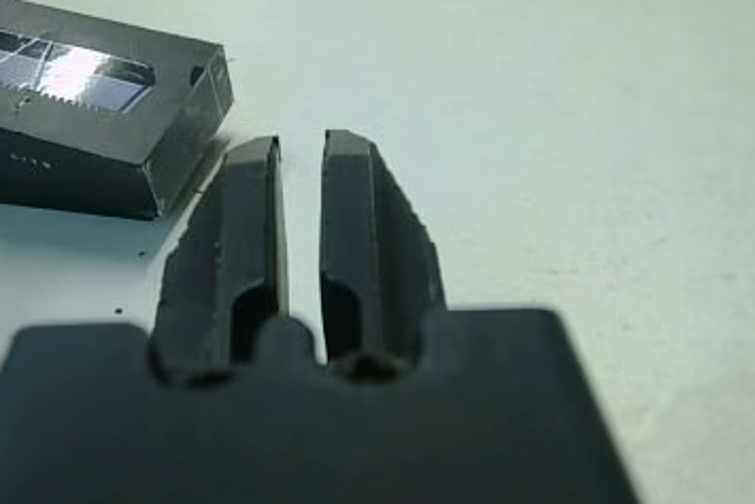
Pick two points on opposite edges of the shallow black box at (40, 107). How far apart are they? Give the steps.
Real size: about 7.0 cm
Endpoints: (29, 205), (52, 9)
Apparent size = sqrt((52 - 29)^2 + (205 - 9)^2) = 197 px
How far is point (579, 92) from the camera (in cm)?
20.4
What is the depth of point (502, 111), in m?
0.206
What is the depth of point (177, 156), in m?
0.201
